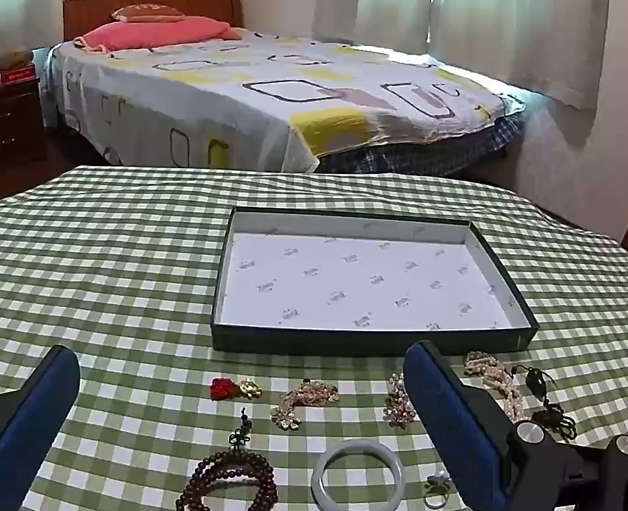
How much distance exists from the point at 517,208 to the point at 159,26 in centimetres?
209.6

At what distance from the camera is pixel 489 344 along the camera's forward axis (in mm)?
375

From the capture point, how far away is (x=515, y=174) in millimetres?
1814

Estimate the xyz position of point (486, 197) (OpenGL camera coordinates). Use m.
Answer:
(0.349, 0.110, -0.750)

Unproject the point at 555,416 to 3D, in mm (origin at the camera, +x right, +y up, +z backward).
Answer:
(235, -151, -310)

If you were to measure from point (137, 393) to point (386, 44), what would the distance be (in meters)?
2.110

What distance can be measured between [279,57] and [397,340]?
148.7 centimetres

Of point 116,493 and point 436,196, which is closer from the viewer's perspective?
point 116,493

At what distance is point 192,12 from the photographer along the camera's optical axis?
2.400 metres

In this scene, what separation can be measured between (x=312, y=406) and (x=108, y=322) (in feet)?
0.699

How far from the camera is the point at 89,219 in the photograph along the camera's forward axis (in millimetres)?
501

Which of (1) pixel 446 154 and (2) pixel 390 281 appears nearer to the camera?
(2) pixel 390 281

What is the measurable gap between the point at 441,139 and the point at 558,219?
102.4 centimetres

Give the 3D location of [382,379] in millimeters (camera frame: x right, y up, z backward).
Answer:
(65, -111, -348)

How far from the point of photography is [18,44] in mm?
1616

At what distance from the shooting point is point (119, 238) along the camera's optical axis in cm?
47.1

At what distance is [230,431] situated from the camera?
0.939 feet

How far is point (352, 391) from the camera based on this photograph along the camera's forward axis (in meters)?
0.335

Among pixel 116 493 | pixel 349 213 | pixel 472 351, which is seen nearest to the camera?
pixel 116 493

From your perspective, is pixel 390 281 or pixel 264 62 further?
pixel 264 62

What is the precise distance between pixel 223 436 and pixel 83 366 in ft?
0.469

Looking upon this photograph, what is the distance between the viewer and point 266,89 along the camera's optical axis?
933mm

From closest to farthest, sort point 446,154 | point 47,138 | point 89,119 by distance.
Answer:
point 446,154 → point 89,119 → point 47,138
